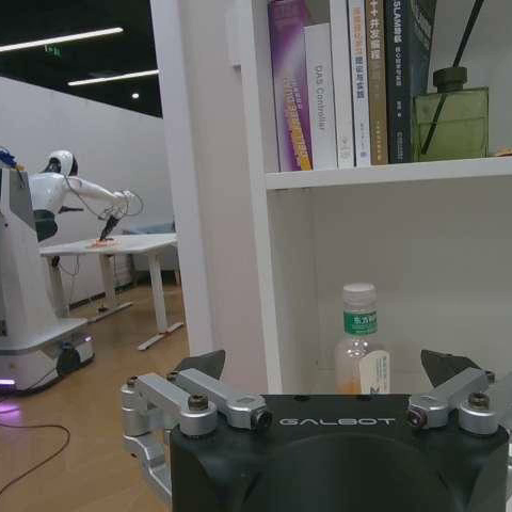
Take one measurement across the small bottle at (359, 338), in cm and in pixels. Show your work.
Real size ≈ 4.1 cm
Endpoints: (343, 337), (376, 341)
Apparent size = √((376 - 343)² + (341 - 337)²) = 33 px
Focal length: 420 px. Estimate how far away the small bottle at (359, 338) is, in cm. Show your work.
Depth = focal length · real size / apparent size = 420 · 4.1 / 33 = 52.2 cm
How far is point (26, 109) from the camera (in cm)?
385.6
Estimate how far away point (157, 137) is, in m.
5.526
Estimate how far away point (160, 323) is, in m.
3.259
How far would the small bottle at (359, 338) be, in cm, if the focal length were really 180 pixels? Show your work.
Depth = focal length · real size / apparent size = 180 · 4.1 / 33 = 22.4 cm
